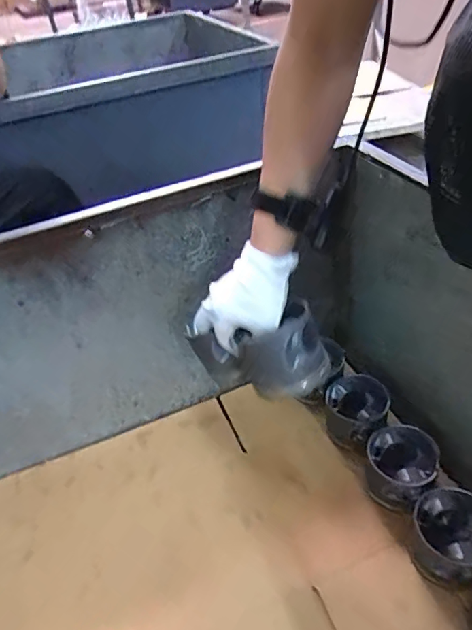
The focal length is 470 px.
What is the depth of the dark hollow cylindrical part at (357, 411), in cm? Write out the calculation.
Edges: (353, 374), (353, 450)
Actual size ≈ 11.5 cm
Size in the image = 450 - 374 = 76 px
Depth = focal length × actual size / size in the image = 470 × 11.5 / 76 = 71.1 cm
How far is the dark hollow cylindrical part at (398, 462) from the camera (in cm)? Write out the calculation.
Edges: (400, 423), (400, 511)
Actual size ≈ 11.9 cm
Size in the image = 511 - 423 = 88 px
Depth = focal length × actual size / size in the image = 470 × 11.9 / 88 = 63.6 cm
